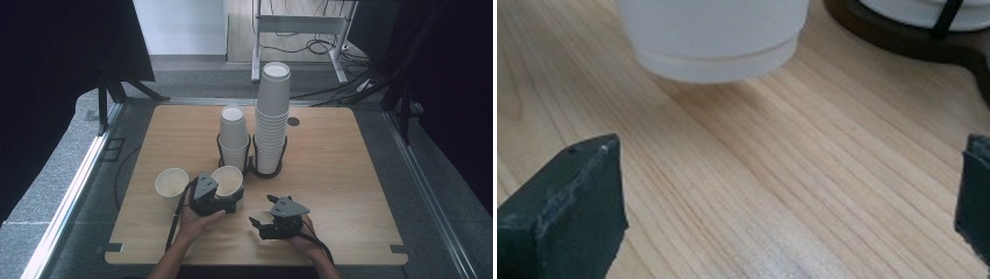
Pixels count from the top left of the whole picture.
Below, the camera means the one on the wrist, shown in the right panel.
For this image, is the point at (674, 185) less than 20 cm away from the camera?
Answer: Yep
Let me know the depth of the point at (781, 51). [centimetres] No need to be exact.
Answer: 15 cm
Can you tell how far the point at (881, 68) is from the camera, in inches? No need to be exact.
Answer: 8 in
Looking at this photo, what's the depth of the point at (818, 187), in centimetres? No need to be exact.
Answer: 16 cm
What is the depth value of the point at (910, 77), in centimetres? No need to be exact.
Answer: 21 cm
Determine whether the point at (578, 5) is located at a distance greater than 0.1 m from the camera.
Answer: Yep
